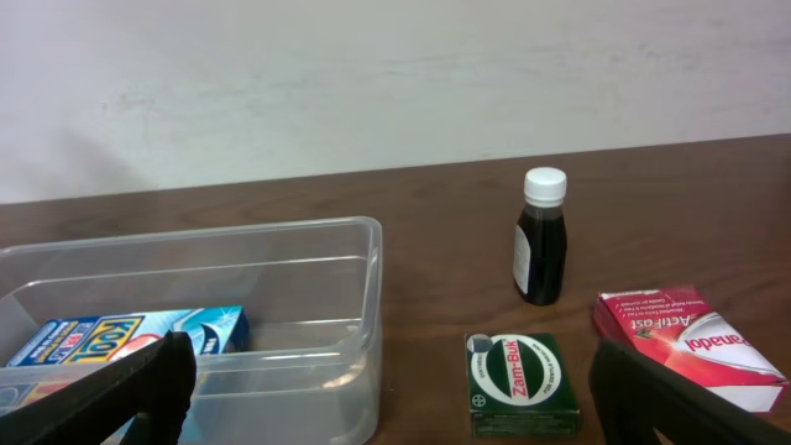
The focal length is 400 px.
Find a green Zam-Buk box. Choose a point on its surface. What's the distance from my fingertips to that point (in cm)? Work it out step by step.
Where the fingertips would meet: at (391, 368), depth ≈ 9.5 cm
Green Zam-Buk box: at (523, 403), depth ≈ 23.7 cm
Ahead = object depth - fingertip depth = 23.7 - 9.5 = 14.2 cm
Right of the fingertips ≈ 7.9 cm
Down from the fingertips ≈ 7.4 cm
Total distance = sqrt(ahead^2 + right^2 + down^2) = sqrt(14.2^2 + 7.9^2 + 7.4^2) = 17.9 cm
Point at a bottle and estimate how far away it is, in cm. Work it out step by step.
Position in the image: (539, 245)
Edge pixels: (515, 234), (564, 237)
Apparent span = sqrt((564 - 515)^2 + (237 - 234)^2) = 49 px
Real span ≈ 3.7 cm
Depth = focal length * real span / apparent span = 400 * 3.7 / 49 = 30.2 cm
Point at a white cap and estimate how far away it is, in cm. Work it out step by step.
Position in the image: (545, 178)
Edge pixels: (524, 187), (565, 187)
Apparent span = 565 - 524 = 41 px
Real span ≈ 2.8 cm
Depth = focal length * real span / apparent span = 400 * 2.8 / 41 = 27.3 cm
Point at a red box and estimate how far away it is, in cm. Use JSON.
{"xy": [663, 320], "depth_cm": 26.7}
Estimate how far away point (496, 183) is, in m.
0.54
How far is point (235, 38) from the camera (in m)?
0.52
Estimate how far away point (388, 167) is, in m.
0.61
